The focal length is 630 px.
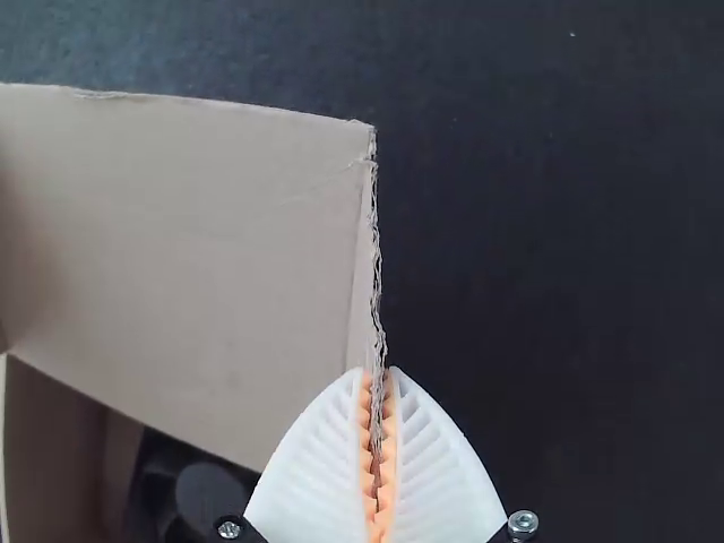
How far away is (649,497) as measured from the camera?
25.6 cm

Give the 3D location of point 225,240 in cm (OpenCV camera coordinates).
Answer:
(-4.6, -1.4, 19.2)

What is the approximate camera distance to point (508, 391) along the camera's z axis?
0.901ft

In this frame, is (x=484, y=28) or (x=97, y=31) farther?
(x=97, y=31)

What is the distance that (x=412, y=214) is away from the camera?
11.33 inches

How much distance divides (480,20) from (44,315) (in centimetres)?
24.5

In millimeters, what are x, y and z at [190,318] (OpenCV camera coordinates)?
(-61, 11, 203)

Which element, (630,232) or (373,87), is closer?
(630,232)

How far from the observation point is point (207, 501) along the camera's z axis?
0.27 m

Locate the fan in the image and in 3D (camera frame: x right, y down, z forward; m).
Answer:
[187,498], at (-0.089, 0.104, 0.276)

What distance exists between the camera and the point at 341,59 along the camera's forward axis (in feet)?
0.98

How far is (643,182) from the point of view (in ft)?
0.86

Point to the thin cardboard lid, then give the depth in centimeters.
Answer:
[194, 250], 19.7 centimeters

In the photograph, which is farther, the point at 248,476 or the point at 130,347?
the point at 248,476

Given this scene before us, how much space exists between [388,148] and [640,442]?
18.5 centimetres

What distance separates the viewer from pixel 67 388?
11.42 inches

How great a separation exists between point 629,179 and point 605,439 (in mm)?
121

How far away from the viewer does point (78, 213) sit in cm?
20.9

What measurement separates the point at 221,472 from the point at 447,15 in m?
0.25
